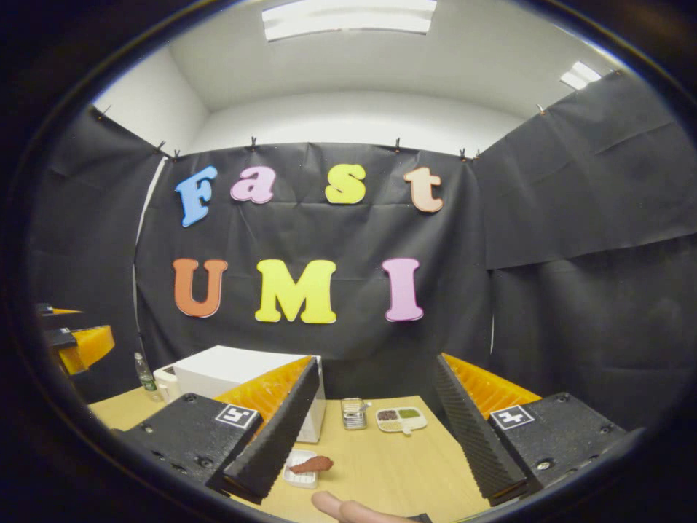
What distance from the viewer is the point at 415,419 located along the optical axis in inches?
22.60

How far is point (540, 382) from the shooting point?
50.6 centimetres

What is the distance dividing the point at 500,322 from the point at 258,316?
1043 mm

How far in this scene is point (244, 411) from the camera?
0.07 m

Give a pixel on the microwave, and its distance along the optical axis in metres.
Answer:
(237, 371), 0.538 metres

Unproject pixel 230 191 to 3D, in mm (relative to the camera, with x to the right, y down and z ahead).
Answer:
(-582, -383, 983)

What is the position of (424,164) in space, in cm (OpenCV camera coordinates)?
(39.1, -58.7, 107.9)

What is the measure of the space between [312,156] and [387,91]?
137.2 cm

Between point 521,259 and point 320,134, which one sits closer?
point 521,259

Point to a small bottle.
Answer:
(142, 371)

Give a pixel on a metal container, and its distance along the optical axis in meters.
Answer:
[355,413], 0.584 meters

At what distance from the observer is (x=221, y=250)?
94.2cm

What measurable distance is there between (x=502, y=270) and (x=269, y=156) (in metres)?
1.30

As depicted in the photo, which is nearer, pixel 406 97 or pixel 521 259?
pixel 521 259

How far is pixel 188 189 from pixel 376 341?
124.0cm

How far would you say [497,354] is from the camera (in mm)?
781

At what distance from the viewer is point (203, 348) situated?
819mm

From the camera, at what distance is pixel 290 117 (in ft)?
4.51

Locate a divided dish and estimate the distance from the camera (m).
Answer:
[400,418], 0.592 m

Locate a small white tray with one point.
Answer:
(301, 479)

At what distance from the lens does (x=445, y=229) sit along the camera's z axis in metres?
0.98
